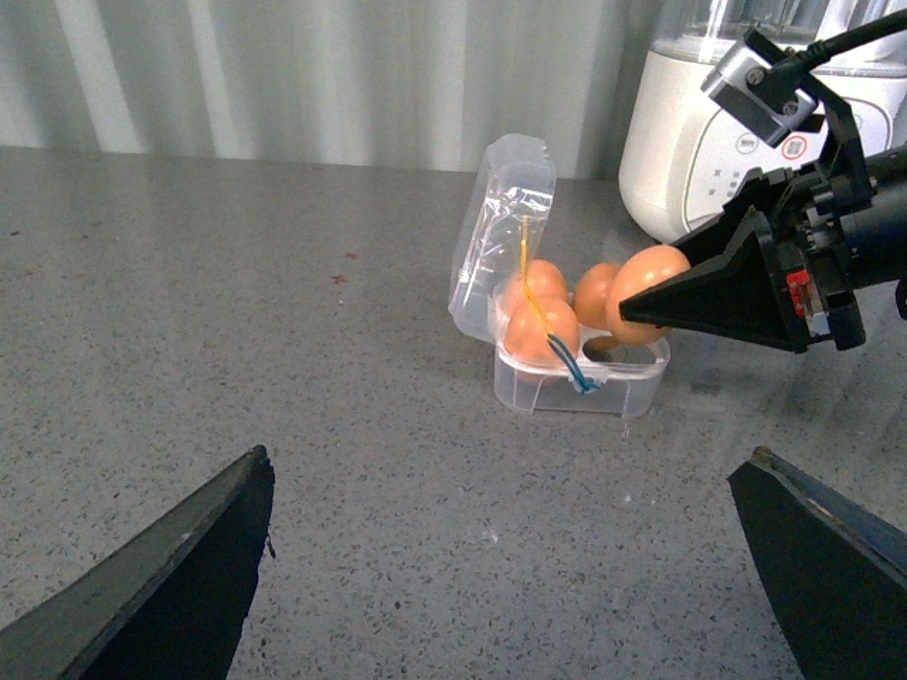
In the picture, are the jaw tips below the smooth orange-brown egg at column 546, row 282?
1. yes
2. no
1. yes
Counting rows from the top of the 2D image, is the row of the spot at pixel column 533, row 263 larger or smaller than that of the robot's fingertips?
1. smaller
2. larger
1. smaller
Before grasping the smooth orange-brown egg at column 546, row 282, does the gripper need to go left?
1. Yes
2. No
2. No
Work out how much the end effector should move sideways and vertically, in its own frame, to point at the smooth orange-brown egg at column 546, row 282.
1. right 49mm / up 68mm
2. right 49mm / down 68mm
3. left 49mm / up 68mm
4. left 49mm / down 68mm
2. right 49mm / down 68mm
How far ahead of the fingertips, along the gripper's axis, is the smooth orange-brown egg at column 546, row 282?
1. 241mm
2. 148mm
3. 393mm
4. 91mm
1. 241mm
